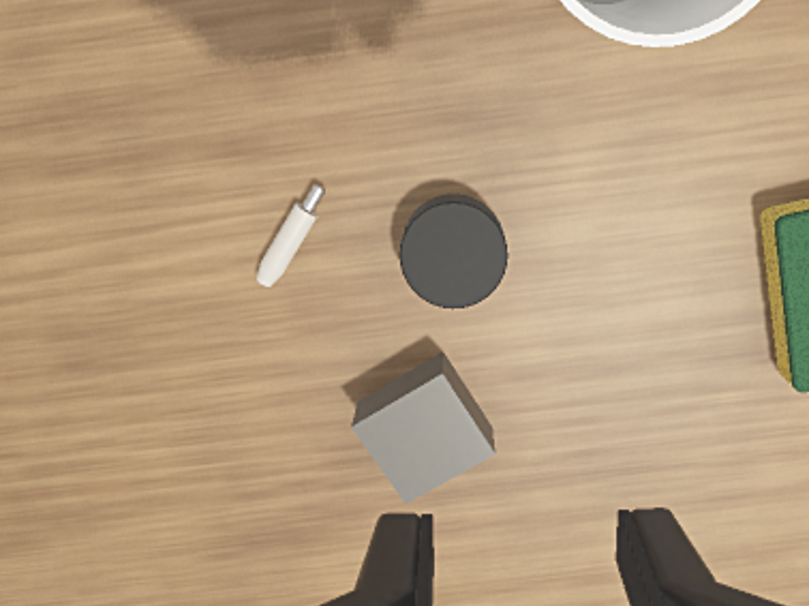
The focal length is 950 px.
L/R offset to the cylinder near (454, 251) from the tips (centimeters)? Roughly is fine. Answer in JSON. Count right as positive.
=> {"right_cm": -1}
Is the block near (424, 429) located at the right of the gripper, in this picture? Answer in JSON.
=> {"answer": false}
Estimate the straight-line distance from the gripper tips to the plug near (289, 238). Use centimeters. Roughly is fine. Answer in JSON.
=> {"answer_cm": 25}
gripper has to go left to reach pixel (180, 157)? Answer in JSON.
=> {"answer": true}
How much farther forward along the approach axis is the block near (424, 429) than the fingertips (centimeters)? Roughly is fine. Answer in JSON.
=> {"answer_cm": 22}
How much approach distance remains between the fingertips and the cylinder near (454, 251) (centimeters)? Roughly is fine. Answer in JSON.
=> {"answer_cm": 23}
